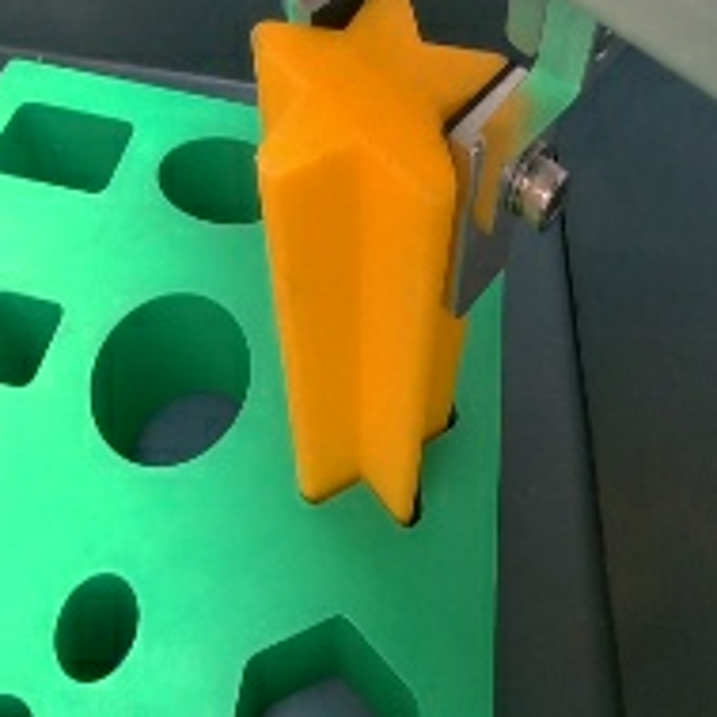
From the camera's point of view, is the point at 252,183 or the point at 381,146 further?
the point at 252,183

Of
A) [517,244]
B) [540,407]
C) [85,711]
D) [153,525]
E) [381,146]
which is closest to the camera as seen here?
[381,146]

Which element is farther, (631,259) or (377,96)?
(631,259)

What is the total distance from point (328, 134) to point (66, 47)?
32.7cm

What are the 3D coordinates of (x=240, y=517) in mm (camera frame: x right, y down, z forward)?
(-35, 36, 180)

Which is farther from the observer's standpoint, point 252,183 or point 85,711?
point 252,183

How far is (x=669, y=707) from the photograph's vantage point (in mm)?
188

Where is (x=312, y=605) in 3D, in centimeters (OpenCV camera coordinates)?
(-1.3, 5.2, 17.0)

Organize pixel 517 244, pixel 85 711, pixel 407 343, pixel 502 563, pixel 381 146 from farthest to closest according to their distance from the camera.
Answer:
pixel 517 244 > pixel 502 563 > pixel 85 711 > pixel 407 343 > pixel 381 146

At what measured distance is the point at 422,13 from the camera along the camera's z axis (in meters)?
0.33

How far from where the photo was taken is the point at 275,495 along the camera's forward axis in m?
0.18

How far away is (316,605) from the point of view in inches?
6.69

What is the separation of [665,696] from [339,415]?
0.425ft

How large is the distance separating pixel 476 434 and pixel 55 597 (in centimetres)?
13.0

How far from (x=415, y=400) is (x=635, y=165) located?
0.658 ft

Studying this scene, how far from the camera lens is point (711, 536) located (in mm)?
197

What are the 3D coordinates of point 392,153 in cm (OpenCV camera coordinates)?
(0.6, -2.8, 10.7)

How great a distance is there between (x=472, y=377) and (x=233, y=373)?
9.4 cm

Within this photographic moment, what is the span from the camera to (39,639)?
16.2cm

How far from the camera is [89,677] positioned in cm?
17.9

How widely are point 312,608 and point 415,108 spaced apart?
4.23 inches

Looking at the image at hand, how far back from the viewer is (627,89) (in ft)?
1.00

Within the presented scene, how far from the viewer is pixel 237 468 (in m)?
0.19
